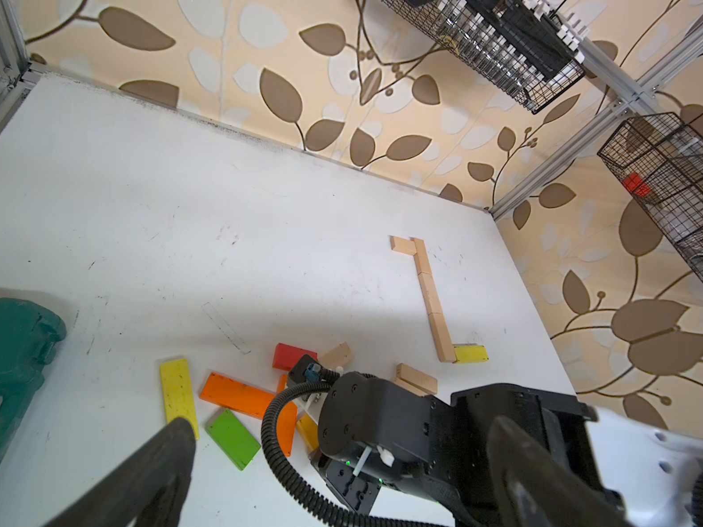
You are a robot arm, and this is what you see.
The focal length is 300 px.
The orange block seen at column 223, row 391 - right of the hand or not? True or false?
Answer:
False.
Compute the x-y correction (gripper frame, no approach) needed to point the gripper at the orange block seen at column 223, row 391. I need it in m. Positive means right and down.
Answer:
(-0.143, 0.203)
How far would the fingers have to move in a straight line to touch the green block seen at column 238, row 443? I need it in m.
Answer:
0.308
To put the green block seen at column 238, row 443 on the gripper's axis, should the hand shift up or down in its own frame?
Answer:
down
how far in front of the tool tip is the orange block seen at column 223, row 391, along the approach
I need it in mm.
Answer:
195
